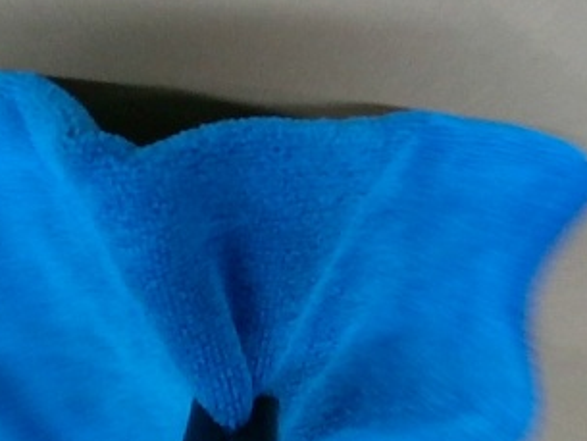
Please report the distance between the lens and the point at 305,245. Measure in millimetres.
156 mm
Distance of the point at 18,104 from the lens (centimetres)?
16.7 cm
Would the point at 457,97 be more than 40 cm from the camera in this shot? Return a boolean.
false
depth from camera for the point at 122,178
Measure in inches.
6.0 in
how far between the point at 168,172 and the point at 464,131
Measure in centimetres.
6.8 cm
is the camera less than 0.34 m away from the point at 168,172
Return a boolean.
true
